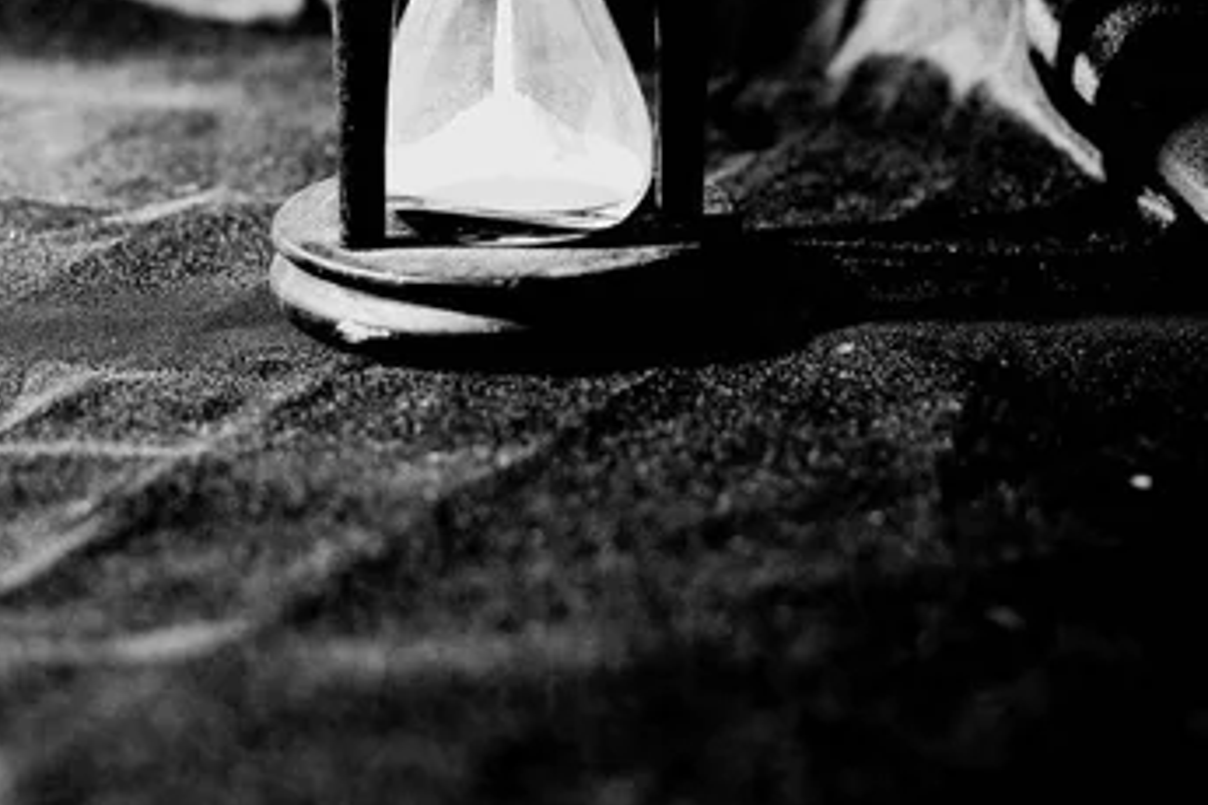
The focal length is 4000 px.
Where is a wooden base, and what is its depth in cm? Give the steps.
Location: (474, 285)
Opposite edges: (271, 274), (684, 299)
Size in the image = sqrt((684 - 271)**2 + (299 - 274)**2) = 414 px
True size ~ 6.2 cm
Distance from the camera = focal length * true size / size in the image = 4000 * 6.2 / 414 = 59.9 cm
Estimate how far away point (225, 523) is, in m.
0.554
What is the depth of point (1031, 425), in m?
0.592
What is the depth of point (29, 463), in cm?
57.7
